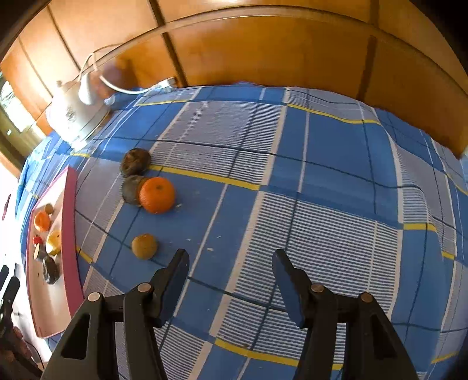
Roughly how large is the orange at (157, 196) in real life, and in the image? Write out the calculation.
Real span ≈ 3.8 cm
Endpoints: (157, 176), (157, 213)
Span in pixels = 213 - 176 = 37 px
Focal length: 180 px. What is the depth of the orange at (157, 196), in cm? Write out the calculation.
Depth = focal length × real span / span in pixels = 180 × 3.8 / 37 = 18.5 cm
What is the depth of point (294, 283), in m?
0.076
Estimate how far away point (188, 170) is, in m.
0.212
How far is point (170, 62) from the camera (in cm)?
29.1
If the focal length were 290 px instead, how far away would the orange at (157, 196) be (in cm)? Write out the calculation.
Depth = focal length × real span / span in pixels = 290 × 3.8 / 37 = 29.8 cm
